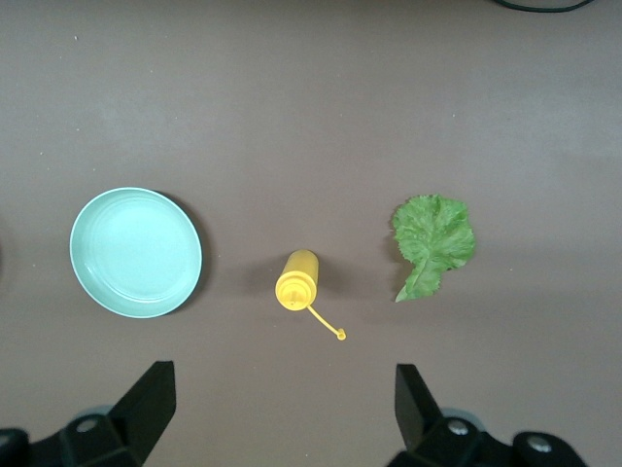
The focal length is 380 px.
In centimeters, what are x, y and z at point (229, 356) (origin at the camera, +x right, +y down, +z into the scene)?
(-13.5, 19.6, 60.6)

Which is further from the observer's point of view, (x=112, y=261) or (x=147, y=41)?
(x=112, y=261)

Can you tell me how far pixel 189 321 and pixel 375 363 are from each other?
1.000 ft

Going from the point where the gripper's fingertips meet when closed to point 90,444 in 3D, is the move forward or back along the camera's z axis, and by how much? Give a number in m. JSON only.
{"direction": "back", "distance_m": 0.066}

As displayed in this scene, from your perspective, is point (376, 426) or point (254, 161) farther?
point (376, 426)

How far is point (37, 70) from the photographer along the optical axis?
1.769 ft

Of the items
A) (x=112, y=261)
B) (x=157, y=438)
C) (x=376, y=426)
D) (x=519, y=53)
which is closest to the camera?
(x=157, y=438)

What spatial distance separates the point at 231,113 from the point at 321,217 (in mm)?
198

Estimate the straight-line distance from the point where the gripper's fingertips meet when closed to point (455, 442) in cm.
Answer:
8.2

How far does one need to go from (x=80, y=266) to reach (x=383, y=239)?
18.10 inches

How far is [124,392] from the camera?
0.62m

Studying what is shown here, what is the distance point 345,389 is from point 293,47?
526mm

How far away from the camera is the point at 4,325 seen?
611 mm

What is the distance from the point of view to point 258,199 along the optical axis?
1.837ft

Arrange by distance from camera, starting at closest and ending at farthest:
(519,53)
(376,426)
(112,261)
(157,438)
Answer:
(157,438)
(519,53)
(112,261)
(376,426)

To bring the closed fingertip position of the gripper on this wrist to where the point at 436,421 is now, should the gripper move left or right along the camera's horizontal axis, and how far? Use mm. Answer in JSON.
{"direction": "right", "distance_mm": 47}

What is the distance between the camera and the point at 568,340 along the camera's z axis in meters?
0.58

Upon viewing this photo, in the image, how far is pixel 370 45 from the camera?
518 mm

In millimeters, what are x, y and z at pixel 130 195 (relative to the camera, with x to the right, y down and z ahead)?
(-268, -59, 548)

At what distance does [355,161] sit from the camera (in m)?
0.55

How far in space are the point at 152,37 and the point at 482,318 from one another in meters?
0.64

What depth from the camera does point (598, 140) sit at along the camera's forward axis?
1.737 feet

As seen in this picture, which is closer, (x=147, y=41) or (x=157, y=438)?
(x=157, y=438)

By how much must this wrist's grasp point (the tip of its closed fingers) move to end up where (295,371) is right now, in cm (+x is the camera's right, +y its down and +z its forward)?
(-1.7, 16.0, 44.2)

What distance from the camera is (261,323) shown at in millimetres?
594

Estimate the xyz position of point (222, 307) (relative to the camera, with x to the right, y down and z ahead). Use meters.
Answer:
(-0.144, 0.115, 0.592)

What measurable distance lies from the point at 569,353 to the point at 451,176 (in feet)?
1.12
